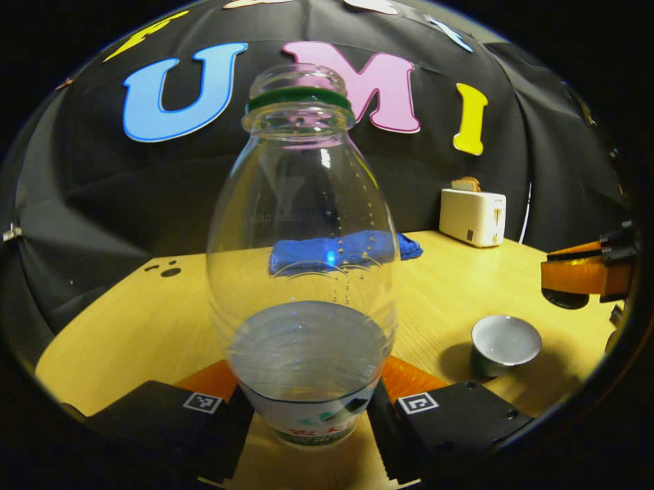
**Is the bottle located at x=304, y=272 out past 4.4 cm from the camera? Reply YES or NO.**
YES

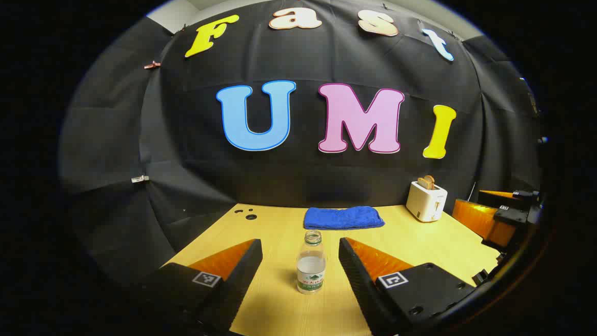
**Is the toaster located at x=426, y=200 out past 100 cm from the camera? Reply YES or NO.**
NO

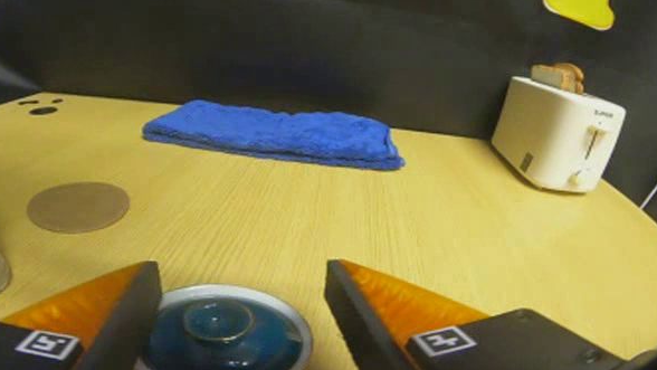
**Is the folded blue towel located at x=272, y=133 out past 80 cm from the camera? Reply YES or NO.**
NO

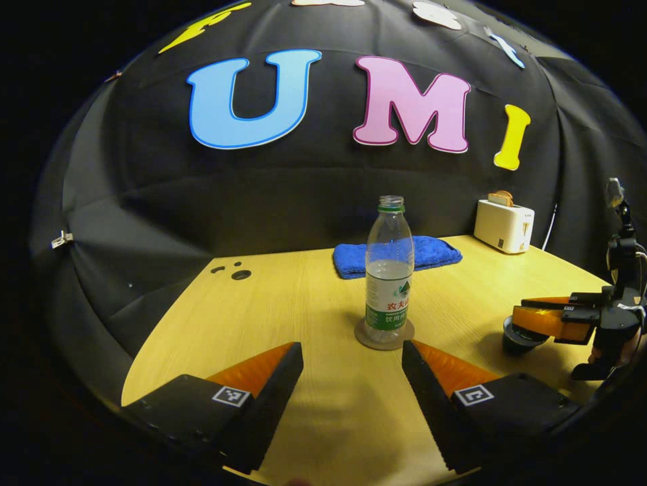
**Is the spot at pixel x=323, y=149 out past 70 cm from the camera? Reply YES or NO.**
NO

